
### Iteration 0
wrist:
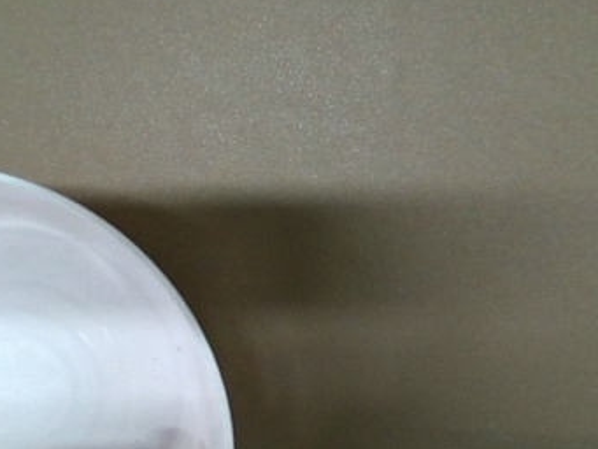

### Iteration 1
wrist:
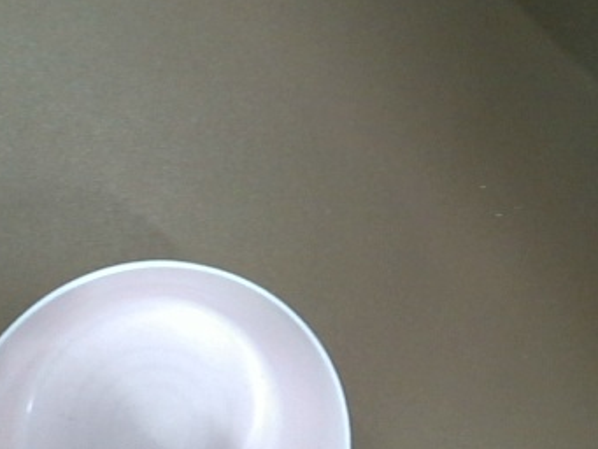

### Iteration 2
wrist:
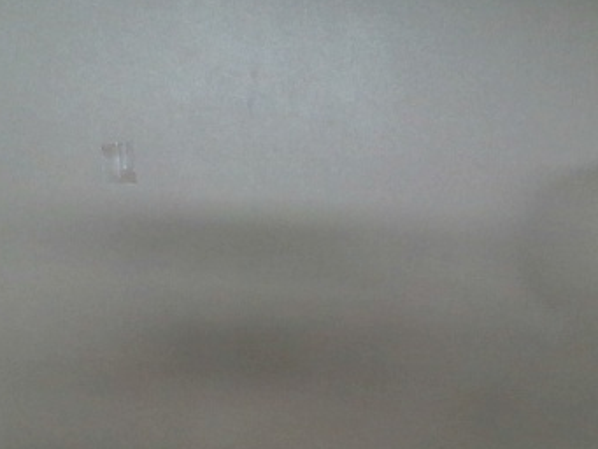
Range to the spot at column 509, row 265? Around 50.4 centimeters
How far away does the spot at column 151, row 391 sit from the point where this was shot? Around 50.2 centimeters
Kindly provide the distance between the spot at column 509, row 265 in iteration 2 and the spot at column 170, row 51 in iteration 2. Around 28.8 centimeters
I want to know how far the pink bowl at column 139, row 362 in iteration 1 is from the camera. Around 21.2 centimeters
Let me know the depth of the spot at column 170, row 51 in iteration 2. Around 47.4 centimeters
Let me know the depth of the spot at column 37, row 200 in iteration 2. Around 48.1 centimeters
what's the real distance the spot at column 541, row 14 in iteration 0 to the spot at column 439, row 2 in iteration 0 Around 2.6 centimeters
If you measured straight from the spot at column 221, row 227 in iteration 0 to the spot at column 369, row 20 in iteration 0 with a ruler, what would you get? Around 6.4 centimeters
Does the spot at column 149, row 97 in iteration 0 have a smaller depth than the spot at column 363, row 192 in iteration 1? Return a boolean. True
